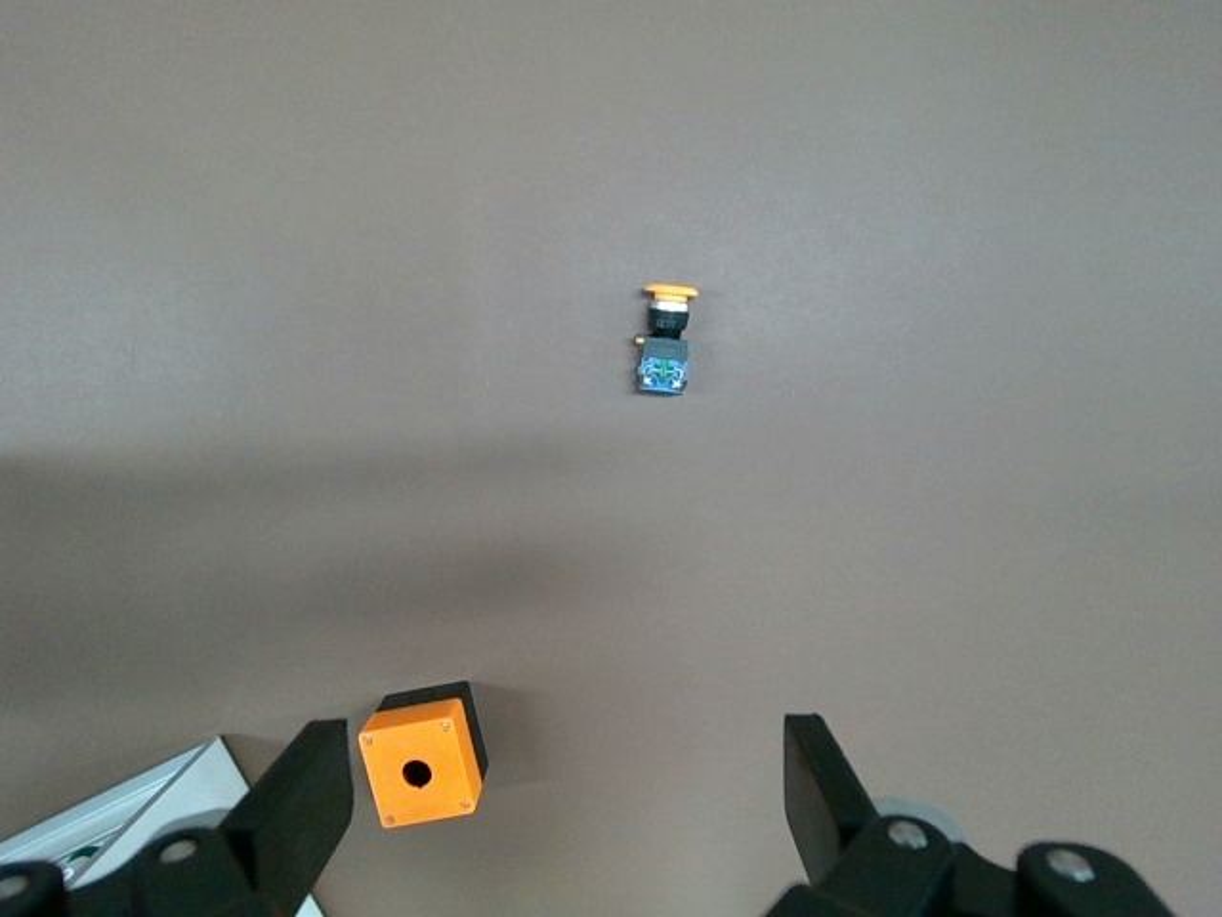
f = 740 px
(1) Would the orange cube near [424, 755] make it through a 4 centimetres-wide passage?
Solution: Nope.
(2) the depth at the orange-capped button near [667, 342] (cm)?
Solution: Approx. 52.8 centimetres.
